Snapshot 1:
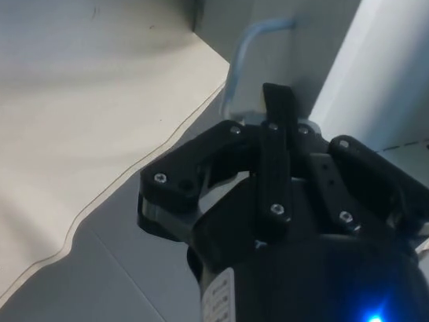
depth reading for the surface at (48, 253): 0.655 meters.
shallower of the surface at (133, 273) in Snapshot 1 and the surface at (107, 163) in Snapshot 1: The surface at (107, 163) in Snapshot 1.
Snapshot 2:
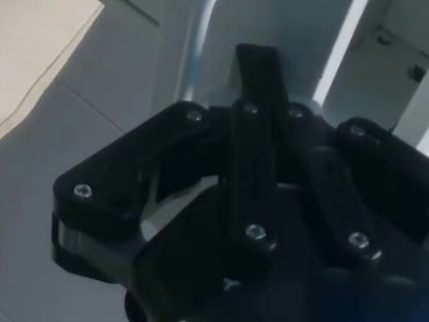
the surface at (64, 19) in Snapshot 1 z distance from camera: 0.437 meters.
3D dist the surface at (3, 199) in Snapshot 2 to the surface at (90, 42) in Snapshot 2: 0.352 meters.
